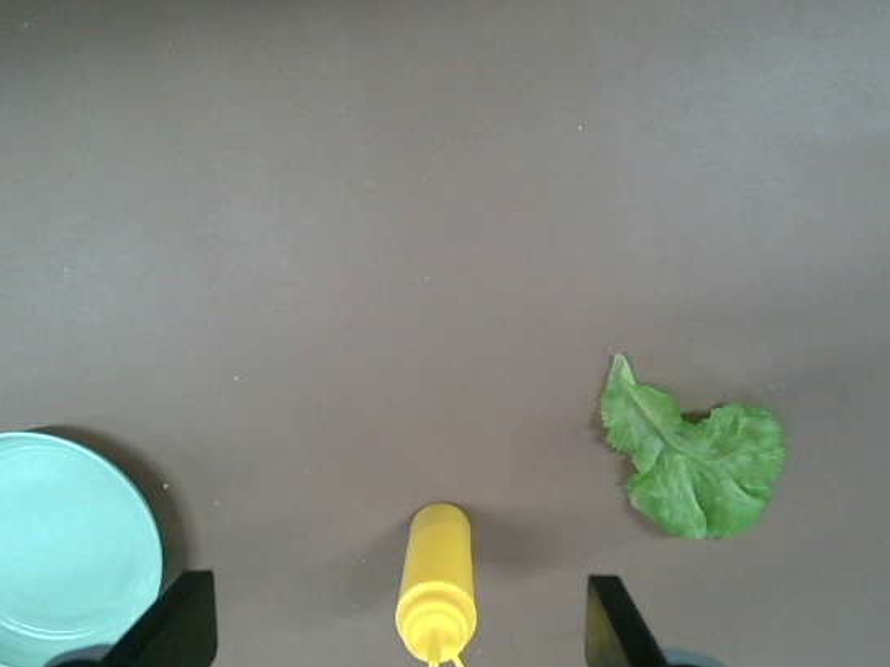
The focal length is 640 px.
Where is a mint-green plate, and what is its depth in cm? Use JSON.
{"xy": [41, 559], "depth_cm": 50.7}
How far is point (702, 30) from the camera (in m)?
0.45
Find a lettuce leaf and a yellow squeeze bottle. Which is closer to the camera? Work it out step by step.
Lettuce leaf: at (703, 477), depth ≈ 48.8 cm
Yellow squeeze bottle: at (435, 605), depth ≈ 36.1 cm
Compare the depths: 36.1 < 48.8
Answer: yellow squeeze bottle
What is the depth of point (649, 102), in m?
0.46
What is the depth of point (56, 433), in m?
0.50
